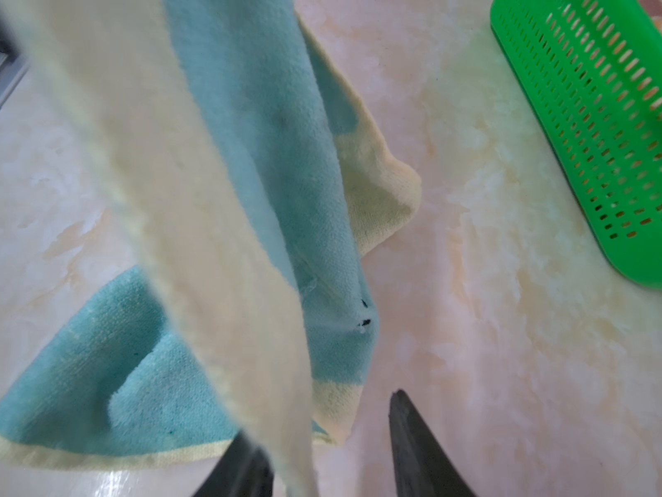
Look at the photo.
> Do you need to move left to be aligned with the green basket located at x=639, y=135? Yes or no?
No
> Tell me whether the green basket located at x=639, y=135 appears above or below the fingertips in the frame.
Above
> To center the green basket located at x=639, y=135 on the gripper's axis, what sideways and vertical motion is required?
19.2 cm to the right, 6.8 cm up
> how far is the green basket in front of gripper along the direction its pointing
11.9 cm
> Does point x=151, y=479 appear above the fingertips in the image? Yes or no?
No
